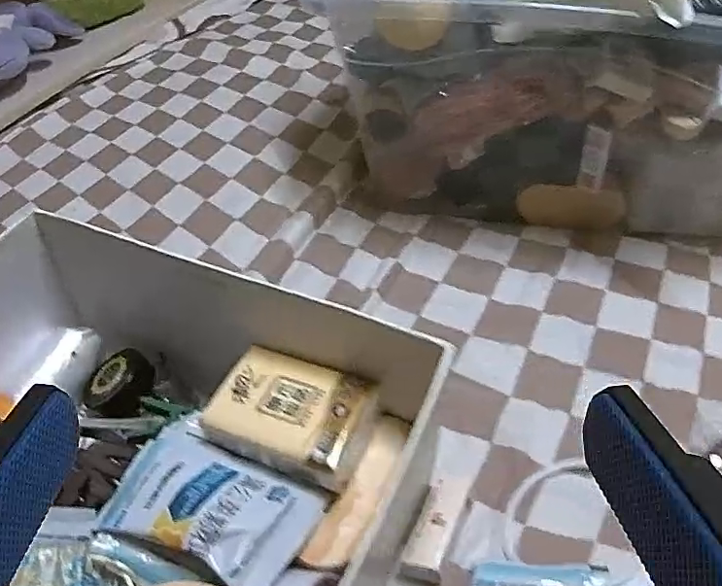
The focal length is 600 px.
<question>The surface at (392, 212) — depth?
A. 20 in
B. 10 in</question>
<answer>A</answer>
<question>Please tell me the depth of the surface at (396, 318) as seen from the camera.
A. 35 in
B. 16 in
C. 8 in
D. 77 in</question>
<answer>B</answer>
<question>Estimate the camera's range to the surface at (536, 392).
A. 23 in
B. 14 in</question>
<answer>B</answer>
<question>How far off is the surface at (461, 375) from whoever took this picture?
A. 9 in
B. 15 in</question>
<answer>B</answer>
